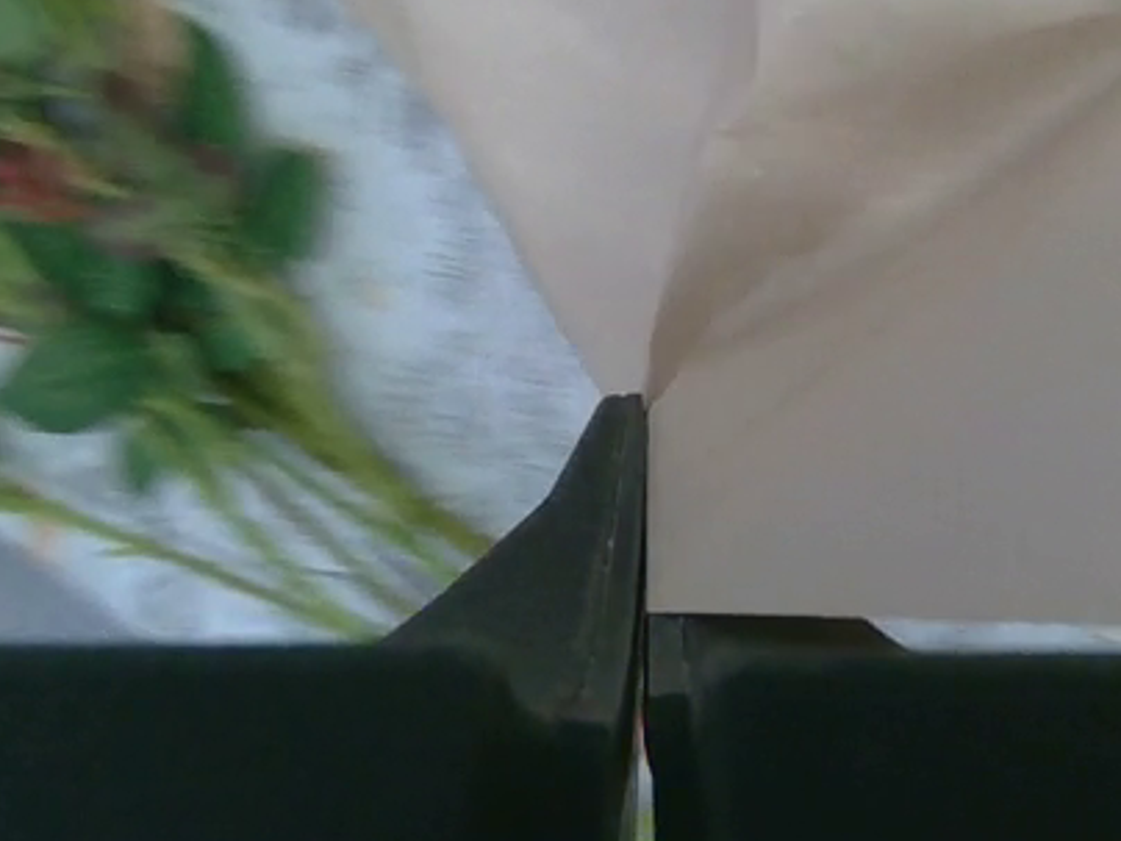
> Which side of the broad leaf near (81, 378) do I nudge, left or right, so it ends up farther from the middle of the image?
Right
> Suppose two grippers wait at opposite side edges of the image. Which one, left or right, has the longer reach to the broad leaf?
Right
